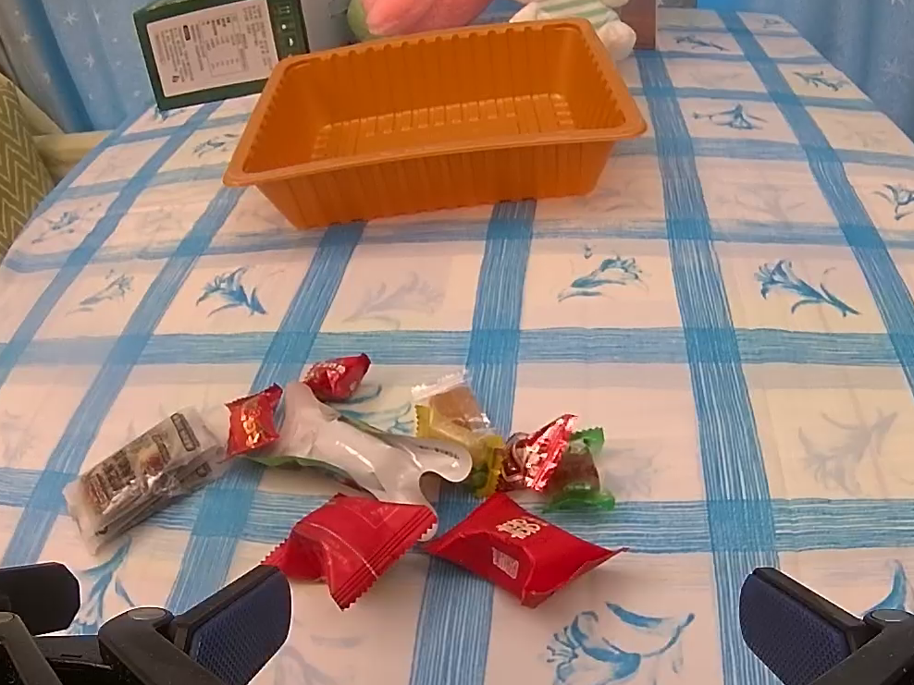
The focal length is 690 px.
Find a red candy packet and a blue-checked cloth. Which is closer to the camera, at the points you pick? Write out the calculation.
Red candy packet: at (499, 542), depth ≈ 25.5 cm
Blue-checked cloth: at (828, 383), depth ≈ 33.1 cm
Compare the depths: 25.5 < 33.1
Closer to the camera: red candy packet
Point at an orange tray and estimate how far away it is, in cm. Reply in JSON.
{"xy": [468, 116], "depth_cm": 54.6}
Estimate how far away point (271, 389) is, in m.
0.335
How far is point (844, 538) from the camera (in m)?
0.270
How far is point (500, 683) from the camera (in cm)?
24.4
